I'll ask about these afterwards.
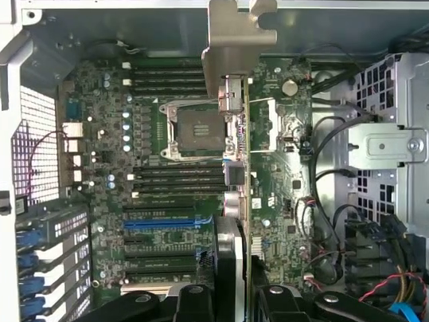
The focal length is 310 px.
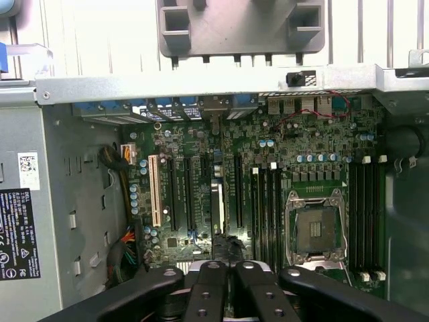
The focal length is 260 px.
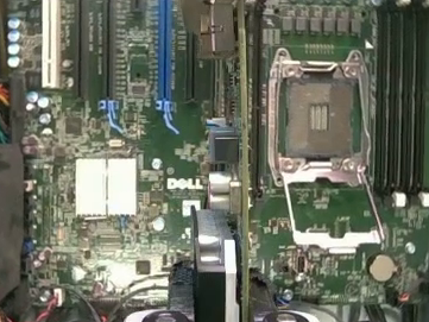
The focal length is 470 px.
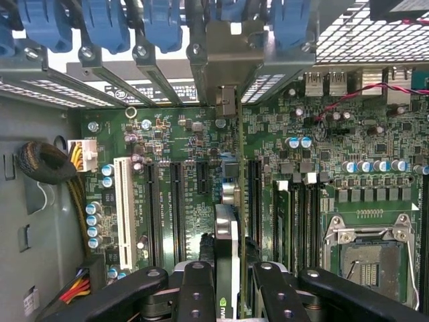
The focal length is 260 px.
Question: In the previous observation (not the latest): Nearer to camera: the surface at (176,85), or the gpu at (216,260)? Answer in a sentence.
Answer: Between the surface at (176,85) and the gpu at (216,260), the one closer to the camera is the gpu at (216,260).

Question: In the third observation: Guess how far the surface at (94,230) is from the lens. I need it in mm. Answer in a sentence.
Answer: The estimated depth of the surface at (94,230) from the camera is 345 millimetres.

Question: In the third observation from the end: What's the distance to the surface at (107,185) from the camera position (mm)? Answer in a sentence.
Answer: From where the picture was taken, the surface at (107,185) is about 278 millimetres away.

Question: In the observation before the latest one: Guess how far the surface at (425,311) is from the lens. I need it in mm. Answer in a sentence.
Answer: From where the picture was taken, the surface at (425,311) is about 375 millimetres away.

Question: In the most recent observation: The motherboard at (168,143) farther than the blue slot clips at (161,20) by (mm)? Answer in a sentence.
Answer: The front-to-back separation from the blue slot clips at (161,20) back to the motherboard at (168,143) is 125 millimetres.

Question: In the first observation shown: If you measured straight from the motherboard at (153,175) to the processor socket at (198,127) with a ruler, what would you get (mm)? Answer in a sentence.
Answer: The motherboard at (153,175) and the processor socket at (198,127) are 82 millimetres apart.

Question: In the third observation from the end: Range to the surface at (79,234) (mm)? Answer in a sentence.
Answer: The surface at (79,234) appears at a camera distance of 217 millimetres.

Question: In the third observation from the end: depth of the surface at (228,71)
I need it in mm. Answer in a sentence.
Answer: The distance between the lens and the surface at (228,71) is 170 millimetres.

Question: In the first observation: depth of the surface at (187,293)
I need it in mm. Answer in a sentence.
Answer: As far as I can tell, the surface at (187,293) is 102 millimetres from the camera.

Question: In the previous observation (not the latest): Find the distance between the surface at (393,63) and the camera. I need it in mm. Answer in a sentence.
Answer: From the lens, the surface at (393,63) is about 355 millimetres away.

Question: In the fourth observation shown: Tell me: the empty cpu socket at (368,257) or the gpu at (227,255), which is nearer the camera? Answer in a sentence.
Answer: In the comparison between the empty cpu socket at (368,257) and the gpu at (227,255), the closer to the camera is the gpu.

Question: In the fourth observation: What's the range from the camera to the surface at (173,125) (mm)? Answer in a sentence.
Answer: Relative to the camera, the surface at (173,125) sits at a depth of 208 millimetres.

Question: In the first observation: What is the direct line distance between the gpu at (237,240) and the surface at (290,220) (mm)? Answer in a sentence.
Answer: The gpu at (237,240) and the surface at (290,220) are 287 millimetres apart.

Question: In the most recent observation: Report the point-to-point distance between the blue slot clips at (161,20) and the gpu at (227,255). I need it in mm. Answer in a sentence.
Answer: The segment joining the blue slot clips at (161,20) and the gpu at (227,255) has a length of 102 millimetres.

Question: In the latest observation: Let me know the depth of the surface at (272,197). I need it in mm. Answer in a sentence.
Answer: The camera is separated from the surface at (272,197) by 212 millimetres.

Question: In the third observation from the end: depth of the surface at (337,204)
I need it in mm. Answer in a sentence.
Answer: Relative to the camera, the surface at (337,204) sits at a depth of 328 millimetres.

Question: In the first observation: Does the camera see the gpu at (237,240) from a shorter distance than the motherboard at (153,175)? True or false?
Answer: true

